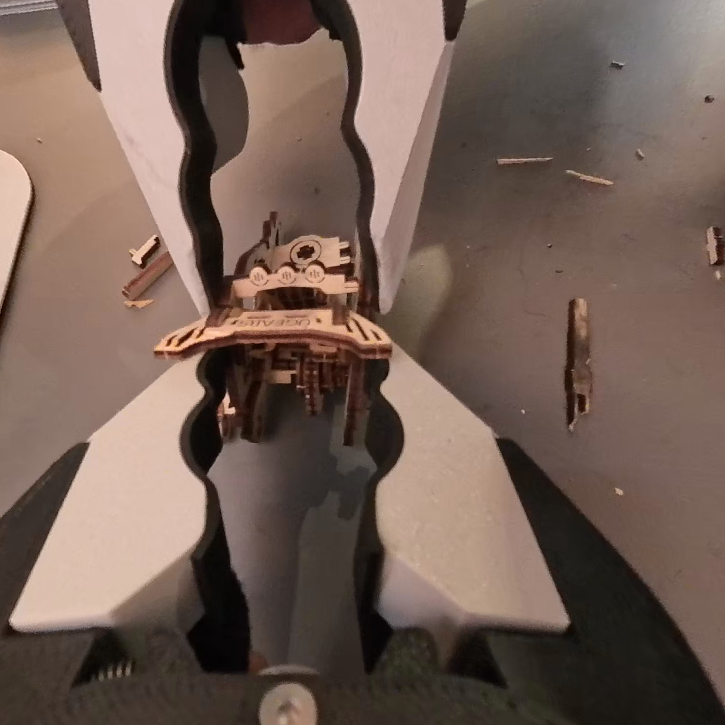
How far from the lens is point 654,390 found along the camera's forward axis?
211mm

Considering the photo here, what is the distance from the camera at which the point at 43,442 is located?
0.16m

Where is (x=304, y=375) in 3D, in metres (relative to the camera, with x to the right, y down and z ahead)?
(-0.020, 0.005, 0.148)

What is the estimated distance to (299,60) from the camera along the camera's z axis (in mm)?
255

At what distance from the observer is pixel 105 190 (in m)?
0.21

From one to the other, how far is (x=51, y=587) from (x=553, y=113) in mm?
290

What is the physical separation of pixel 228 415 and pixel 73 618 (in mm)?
106

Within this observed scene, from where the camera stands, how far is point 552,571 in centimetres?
7.1

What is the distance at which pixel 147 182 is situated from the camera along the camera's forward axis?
11.8 centimetres

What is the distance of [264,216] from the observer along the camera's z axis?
21.6 cm

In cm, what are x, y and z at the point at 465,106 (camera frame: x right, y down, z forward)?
(4.7, -12.8, 25.7)

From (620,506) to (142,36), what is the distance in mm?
211

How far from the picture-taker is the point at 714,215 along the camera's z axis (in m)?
0.25

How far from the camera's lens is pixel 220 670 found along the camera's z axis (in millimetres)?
147

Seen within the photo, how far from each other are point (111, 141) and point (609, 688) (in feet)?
0.87

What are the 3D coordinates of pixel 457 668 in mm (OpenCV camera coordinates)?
(12, 43, 66)
